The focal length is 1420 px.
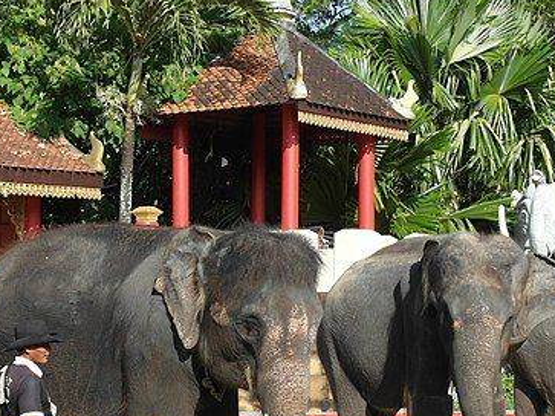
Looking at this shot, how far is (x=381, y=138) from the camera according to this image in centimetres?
2375

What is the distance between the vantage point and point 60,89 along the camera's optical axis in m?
23.3

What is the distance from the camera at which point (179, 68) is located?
76.6 ft

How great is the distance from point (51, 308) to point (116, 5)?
13.2m

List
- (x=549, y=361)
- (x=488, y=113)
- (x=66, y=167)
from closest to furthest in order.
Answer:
(x=549, y=361) → (x=66, y=167) → (x=488, y=113)

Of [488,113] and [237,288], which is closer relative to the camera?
[237,288]

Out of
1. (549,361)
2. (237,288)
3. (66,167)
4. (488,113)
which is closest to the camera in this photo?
(237,288)

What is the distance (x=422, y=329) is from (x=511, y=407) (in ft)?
35.0

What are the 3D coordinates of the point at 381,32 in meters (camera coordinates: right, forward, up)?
(1.88, 25.77, 3.17)

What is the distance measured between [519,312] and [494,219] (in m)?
14.2

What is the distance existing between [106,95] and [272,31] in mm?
2892

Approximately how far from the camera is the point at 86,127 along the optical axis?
23500 mm

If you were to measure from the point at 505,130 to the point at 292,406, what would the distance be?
1795 cm

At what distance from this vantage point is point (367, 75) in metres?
25.0

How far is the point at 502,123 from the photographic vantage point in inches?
989

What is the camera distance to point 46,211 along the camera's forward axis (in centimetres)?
2663

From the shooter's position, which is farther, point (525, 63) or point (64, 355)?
point (525, 63)

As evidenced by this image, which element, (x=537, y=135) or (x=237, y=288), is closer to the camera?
(x=237, y=288)

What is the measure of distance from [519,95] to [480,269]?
15.9 metres

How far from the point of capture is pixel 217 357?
830 centimetres

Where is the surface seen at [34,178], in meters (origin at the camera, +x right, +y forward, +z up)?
(-3.55, 20.72, 0.43)

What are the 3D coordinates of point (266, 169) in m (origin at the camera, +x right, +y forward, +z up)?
(-0.19, 25.28, 0.69)

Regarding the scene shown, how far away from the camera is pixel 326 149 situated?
1013 inches
